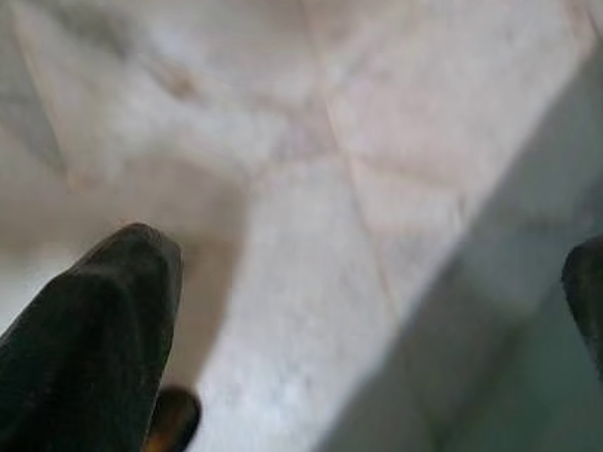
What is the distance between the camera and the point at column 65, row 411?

approximately 0.062 meters

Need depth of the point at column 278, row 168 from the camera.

approximately 0.683 meters

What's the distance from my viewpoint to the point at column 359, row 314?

approximately 0.699 meters

